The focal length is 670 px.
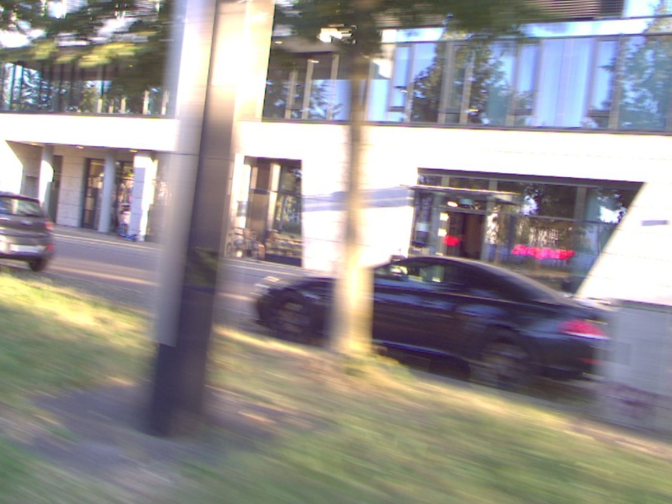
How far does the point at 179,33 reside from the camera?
4.01 metres

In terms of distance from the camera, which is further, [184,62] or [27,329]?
[27,329]

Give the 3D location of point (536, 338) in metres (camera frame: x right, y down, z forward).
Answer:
(2.15, 0.89, 7.23)

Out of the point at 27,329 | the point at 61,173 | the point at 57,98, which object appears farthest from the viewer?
the point at 61,173

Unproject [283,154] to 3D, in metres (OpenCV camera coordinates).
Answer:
(-1.77, -3.11, 22.49)

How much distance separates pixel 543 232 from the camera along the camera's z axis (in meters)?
24.9

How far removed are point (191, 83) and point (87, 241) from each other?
19880 millimetres

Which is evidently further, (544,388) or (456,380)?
(544,388)

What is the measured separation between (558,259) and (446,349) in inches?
716

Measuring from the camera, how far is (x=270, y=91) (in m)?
23.2

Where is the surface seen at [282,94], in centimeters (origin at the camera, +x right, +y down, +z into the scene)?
(-184, -522, 2316)

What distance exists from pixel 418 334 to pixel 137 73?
4218 mm

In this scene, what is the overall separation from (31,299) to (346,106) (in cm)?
488

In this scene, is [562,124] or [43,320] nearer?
[43,320]

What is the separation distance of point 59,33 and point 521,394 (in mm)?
6245

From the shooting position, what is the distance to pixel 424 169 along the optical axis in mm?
20121

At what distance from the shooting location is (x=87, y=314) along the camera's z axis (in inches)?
306

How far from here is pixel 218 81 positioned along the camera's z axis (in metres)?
3.98

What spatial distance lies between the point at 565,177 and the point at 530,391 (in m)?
11.6

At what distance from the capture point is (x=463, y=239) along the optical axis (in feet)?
74.0

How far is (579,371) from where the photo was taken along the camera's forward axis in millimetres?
7138

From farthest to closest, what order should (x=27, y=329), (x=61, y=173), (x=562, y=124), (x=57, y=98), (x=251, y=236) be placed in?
(x=61, y=173), (x=57, y=98), (x=251, y=236), (x=562, y=124), (x=27, y=329)

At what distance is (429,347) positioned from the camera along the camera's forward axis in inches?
309
